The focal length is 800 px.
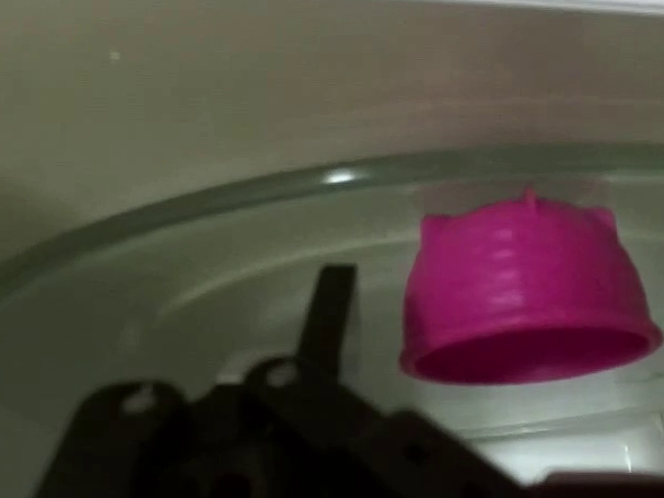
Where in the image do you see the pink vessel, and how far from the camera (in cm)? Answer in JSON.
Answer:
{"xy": [527, 290], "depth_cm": 16.2}

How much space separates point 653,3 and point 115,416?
0.400 feet

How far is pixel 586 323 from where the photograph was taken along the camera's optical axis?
0.158 meters

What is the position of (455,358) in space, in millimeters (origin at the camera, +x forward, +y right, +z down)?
(190, 29, 26)

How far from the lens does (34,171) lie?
20.8 centimetres

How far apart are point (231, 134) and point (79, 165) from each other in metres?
0.040

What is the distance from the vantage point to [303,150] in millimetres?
200

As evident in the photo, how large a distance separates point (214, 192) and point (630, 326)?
0.312 ft

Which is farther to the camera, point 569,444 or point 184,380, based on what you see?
point 569,444

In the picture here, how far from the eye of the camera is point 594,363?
191mm

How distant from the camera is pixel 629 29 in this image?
15.5cm

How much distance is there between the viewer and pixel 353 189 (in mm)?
175

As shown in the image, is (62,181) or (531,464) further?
(531,464)

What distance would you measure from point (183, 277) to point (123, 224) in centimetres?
3.7

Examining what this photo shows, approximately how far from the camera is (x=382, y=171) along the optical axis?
0.173 metres

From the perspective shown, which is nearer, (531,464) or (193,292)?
(193,292)

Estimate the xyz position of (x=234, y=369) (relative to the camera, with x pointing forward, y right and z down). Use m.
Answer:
(0.324, -0.037, 0.047)

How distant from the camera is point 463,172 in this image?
0.171 meters
